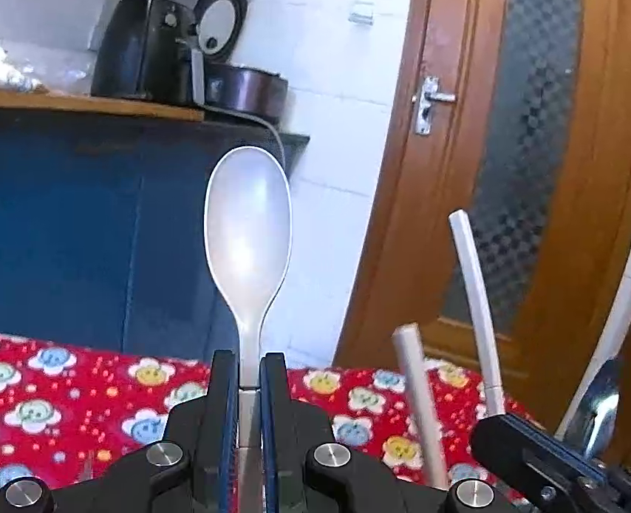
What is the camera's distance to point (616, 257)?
4.027 ft

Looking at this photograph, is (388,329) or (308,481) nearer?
(308,481)

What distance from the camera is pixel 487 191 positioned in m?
1.322

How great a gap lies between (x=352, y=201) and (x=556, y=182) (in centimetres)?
66.5

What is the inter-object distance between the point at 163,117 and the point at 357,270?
91.2 centimetres

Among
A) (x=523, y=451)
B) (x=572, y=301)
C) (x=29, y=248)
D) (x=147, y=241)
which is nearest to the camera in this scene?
(x=523, y=451)

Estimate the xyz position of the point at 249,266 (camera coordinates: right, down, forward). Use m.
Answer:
(-0.019, 0.003, 0.133)

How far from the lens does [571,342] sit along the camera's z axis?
4.334 ft

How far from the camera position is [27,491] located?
0.061 meters

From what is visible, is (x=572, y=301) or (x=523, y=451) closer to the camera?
(x=523, y=451)

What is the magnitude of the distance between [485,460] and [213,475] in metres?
0.107

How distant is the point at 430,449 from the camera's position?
0.471 ft

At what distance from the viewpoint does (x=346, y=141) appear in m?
1.434

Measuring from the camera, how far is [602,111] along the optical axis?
3.808 feet

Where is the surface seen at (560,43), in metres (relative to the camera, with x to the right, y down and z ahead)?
(0.781, -0.638, 1.156)

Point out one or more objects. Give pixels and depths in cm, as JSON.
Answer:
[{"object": "wooden door", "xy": [522, 110], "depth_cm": 123.9}, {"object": "white spoon", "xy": [247, 236], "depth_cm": 13.8}]

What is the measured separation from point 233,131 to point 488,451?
0.996m

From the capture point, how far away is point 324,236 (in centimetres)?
151.7
